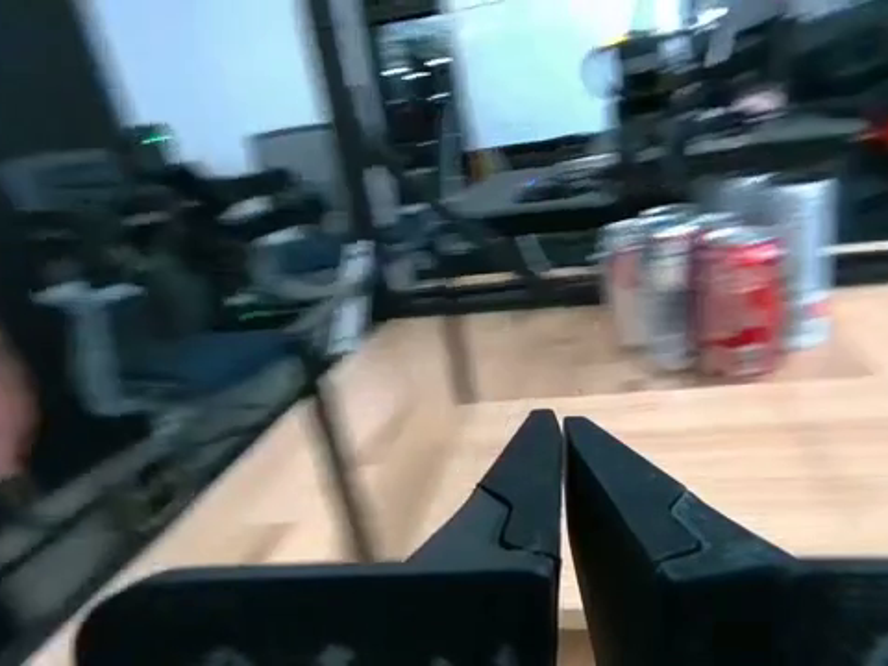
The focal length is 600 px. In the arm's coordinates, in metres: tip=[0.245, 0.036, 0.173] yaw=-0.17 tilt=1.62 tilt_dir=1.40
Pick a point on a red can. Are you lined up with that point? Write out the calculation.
Red can: at (740, 311)
Spot straight below the gripper: below the image
Offset right in the image ≈ 0.158 m
Offset up in the image ≈ 0.377 m
Image right, in the arm's axes = (cos(yaw), sin(yaw)) = (cos(-0.17), sin(-0.17)) = (0.986, -0.169)
Image up, in the arm's axes = (-sin(yaw), cos(yaw)) = (0.169, 0.986)
Move = offset right × image right + offset up × image up = 0.158 × (0.986, -0.169) + 0.377 × (0.169, 0.986) = (0.220, 0.345) m
New position = tip + move = (0.245, 0.036) + (0.220, 0.345) = (0.465, 0.381) m
Length of the move = √(0.220² + 0.345²) = 0.409 m
Lined up (within 0.02 m)? 0.409 ≥ 0.02, so no
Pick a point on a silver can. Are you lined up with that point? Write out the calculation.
Silver can: at (666, 271)
Spot straight below the gripper: below the image
Offset right in the image ≈ 0.108 m
Offset up in the image ≈ 0.417 m
Image right, in the arm's axes = (cos(yaw), sin(yaw)) = (cos(-0.17), sin(-0.17)) = (0.986, -0.169)
Image up, in the arm's axes = (-sin(yaw), cos(yaw)) = (0.169, 0.986)
Move = offset right × image right + offset up × image up = 0.108 × (0.986, -0.169) + 0.417 × (0.169, 0.986) = (0.177, 0.393) m
New position = tip + move = (0.245, 0.036) + (0.177, 0.393) = (0.422, 0.429) m
Length of the move = √(0.177² + 0.393²) = 0.431 m
Lined up (within 0.02 m)? 0.431 ≥ 0.02, so no
